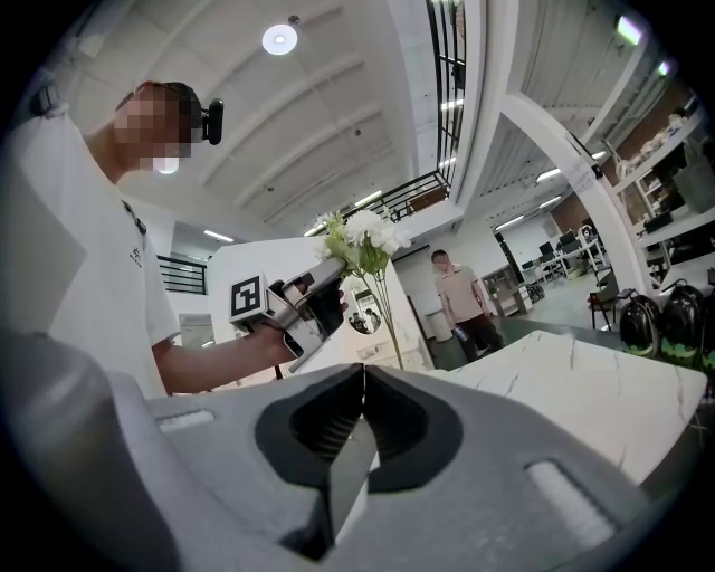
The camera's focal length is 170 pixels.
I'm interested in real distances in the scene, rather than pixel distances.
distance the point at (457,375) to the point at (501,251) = 4.65 m.
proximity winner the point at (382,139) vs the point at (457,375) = The point at (457,375).
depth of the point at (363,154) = 4.81 m.
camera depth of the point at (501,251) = 3.66 m.
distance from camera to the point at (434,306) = 4.02 m.
